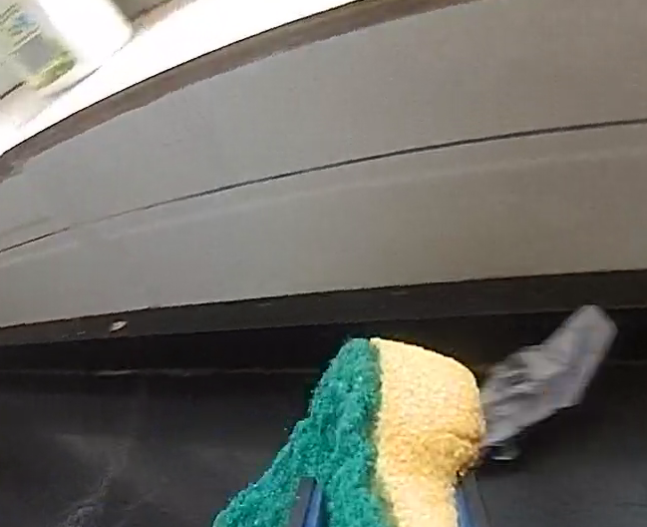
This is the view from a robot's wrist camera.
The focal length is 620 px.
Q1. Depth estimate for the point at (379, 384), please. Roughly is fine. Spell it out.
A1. One hundred seventeen millimetres

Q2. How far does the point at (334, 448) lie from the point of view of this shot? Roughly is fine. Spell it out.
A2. One hundred ten millimetres

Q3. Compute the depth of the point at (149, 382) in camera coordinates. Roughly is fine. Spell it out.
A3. Three hundred eighty-eight millimetres

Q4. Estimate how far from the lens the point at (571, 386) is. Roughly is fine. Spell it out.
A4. Two hundred thirty millimetres

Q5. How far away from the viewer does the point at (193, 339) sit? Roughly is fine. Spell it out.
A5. Three hundred forty-five millimetres

